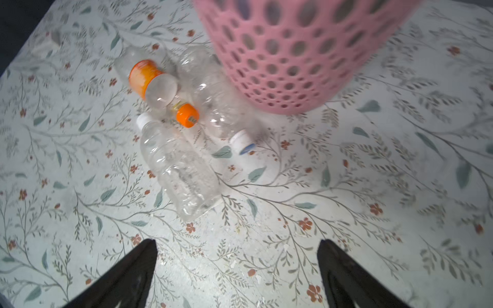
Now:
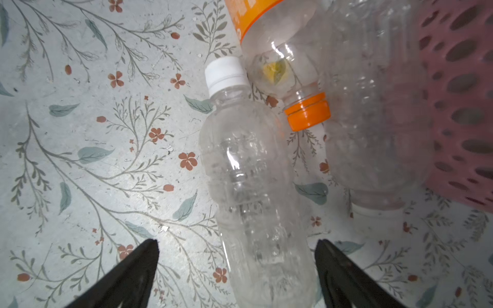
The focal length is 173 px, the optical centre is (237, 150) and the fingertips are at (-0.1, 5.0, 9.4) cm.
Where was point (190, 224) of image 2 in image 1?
[164, 206]
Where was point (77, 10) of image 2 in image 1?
[86, 135]
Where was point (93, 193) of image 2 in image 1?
[112, 215]
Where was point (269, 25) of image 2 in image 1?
[153, 94]
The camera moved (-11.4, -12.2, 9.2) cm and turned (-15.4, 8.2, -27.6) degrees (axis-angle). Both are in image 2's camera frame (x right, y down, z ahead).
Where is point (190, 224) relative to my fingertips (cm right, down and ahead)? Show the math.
Same point in image 1: (164, 206)
Lens distortion: small
With the camera's turn undone = (164, 206) rotated by (15.4, -8.2, 27.6) degrees = (128, 114)
Parallax in y = 114 - 224 = -110 px
Pixels from centre = 114 - 150 = -36 px
Depth = (focal length · move down - pixels from centre · move ahead) / parallax = (173 · (-12.2) - (-36) · 9.2) / (-110) = (-2110.6 - (-331.2)) / (-110) = -1779.4 / (-110) = 16.2 cm
Right of the camera ≈ -4.4 cm
Down from the camera ≈ 6.5 cm
From the fingertips = (right, down, depth) - fingertips = (-4.4, 6.5, 16.2) - (-0.1, 5.0, 9.4) = (-4.3, 1.5, 6.8) cm
Between the fingers? no
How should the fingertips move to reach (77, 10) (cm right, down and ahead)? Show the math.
Same point in image 1: (86, 135)
Lens distortion: small, but non-square pixels can throw off triangulation
Estimated depth ≈ 15.3 cm
Right of the camera ≈ -14.2 cm
Down from the camera ≈ -11.6 cm
From the fingertips = (right, down, depth) - fingertips = (-14.2, -11.6, 15.3) - (-0.1, 5.0, 9.4) = (-14.1, -16.6, 5.9) cm
Between the fingers? no
